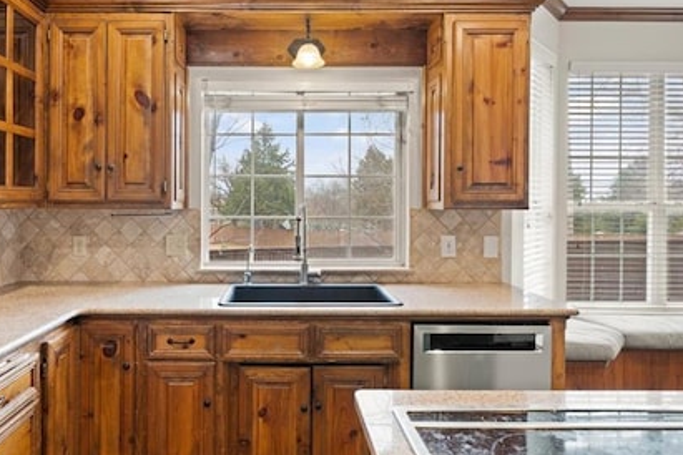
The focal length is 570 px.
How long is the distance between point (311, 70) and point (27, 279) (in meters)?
1.92

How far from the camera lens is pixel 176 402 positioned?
2.48 meters

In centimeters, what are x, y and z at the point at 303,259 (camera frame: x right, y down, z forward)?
(-21, 17, 306)

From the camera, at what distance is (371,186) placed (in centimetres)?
333

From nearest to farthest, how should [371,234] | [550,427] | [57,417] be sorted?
[550,427] → [57,417] → [371,234]

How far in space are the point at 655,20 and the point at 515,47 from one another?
1.66 m

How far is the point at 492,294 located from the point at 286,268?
1116 millimetres

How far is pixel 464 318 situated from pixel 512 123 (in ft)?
3.28

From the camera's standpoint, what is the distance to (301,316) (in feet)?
8.10

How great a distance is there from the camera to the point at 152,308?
2.44 metres

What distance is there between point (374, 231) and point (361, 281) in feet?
1.05

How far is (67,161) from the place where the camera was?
2724 millimetres

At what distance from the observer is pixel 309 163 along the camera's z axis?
10.8 ft

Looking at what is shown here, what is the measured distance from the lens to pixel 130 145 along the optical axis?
2736mm

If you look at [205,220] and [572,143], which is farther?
[572,143]

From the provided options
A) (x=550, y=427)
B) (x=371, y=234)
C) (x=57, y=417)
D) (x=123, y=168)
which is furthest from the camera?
(x=371, y=234)

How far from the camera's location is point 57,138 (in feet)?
8.89

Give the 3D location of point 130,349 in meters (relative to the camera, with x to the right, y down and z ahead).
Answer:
(-0.90, 0.52, 2.45)

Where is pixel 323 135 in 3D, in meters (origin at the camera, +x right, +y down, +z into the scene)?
(-0.11, -0.53, 3.29)

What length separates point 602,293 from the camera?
3854mm

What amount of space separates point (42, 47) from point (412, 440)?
2.53 metres

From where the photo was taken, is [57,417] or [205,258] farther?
[205,258]

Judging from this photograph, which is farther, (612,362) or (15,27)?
(612,362)
